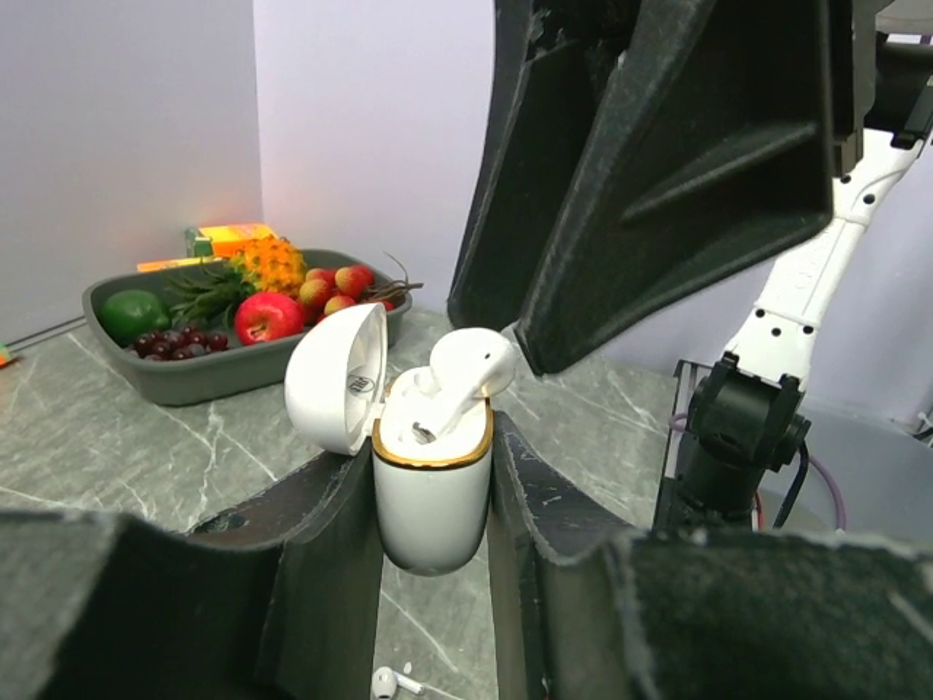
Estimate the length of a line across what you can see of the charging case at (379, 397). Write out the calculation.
Actual size ≈ 5.4 cm
Edge pixels: (324, 321), (482, 538)
Size in the image = √((482 − 324)² + (538 − 321)²) = 268 px
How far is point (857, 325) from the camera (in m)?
0.694
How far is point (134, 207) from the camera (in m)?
0.775
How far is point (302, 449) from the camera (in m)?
0.551
